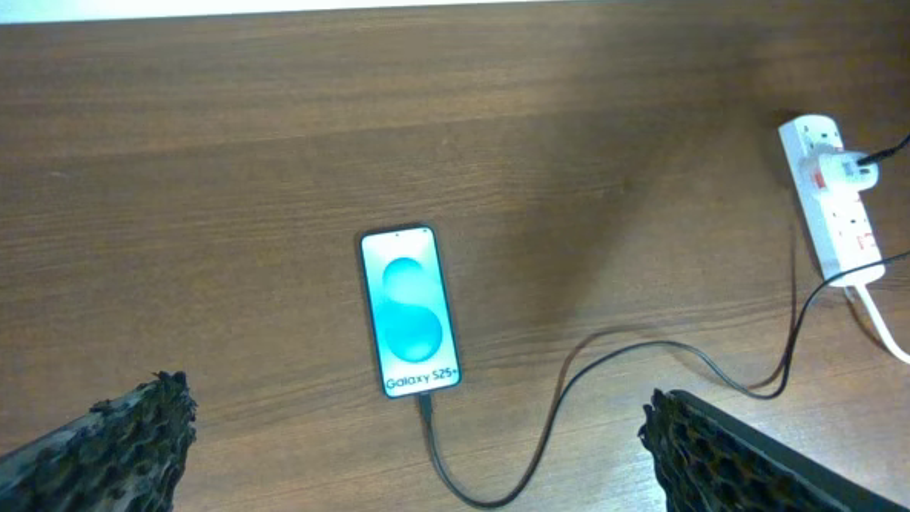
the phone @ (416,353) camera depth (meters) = 0.479
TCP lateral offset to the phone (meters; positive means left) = +0.012
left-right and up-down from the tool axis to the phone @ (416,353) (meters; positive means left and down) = (+0.012, +0.239)
